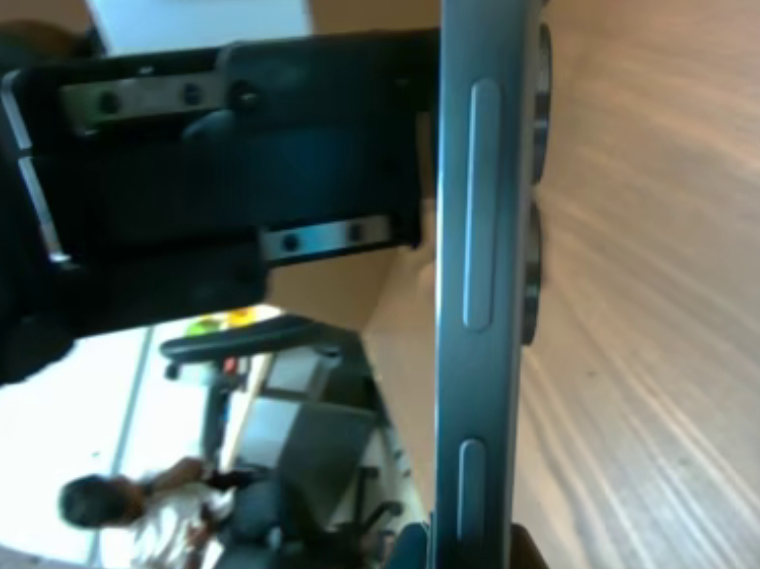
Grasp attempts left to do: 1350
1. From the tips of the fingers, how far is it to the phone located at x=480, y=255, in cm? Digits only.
5.3
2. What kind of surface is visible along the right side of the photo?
A brown wood-grain surface
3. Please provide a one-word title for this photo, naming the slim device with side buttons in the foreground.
Smartphone
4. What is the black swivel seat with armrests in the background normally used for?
It is normally used for sitting on, typically at a desk.
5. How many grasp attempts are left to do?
There are 1350 grasp attempts left to do.
